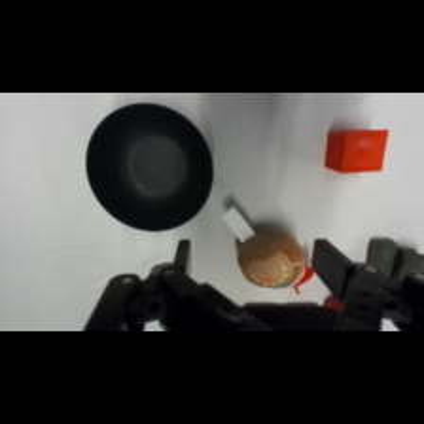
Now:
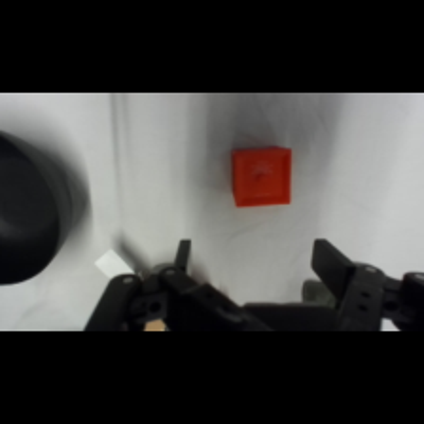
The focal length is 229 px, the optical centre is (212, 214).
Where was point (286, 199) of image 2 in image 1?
[380, 168]
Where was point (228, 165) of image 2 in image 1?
[324, 144]
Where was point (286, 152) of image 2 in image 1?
[385, 132]
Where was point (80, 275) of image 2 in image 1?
[193, 231]
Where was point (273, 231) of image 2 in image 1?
[352, 197]
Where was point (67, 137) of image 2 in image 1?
[202, 119]
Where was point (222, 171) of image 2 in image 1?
[319, 148]
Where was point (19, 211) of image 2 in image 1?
[154, 177]
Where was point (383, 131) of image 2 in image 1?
out of view
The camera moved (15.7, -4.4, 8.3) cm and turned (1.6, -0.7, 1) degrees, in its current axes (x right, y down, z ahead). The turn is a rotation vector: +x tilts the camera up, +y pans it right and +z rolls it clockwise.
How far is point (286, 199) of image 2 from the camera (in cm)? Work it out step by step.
Match in image 1: (380, 168)
Lens distortion: small
Without the rotation = (380, 168) rotated by (-1.6, 0.7, -1) degrees = (383, 171)
Shift in x = 383 - 286 = 97 px
Pixels from centre = 383 - 212 = 171 px
Depth = (focal length * move right - pixels from centre * move ahead) / shift = (229 * 15.7 - 171 * 8.3) / 97 = (3595.3 - 1419.3) / 97 = 2176 / 97 = 22.4 cm
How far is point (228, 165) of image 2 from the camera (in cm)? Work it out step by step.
Match in image 1: (324, 144)
Lens distortion: small
Without the rotation = (324, 144) rotated by (-1.6, 0.7, -1) degrees = (325, 149)
Shift in x = 325 - 228 = 97 px
Pixels from centre = 325 - 212 = 113 px
Depth = (focal length * move right - pixels from centre * move ahead) / shift = (229 * 15.7 - 113 * 8.3) / 97 = (3595.3 - 937.9) / 97 = 2657.4 / 97 = 27.4 cm
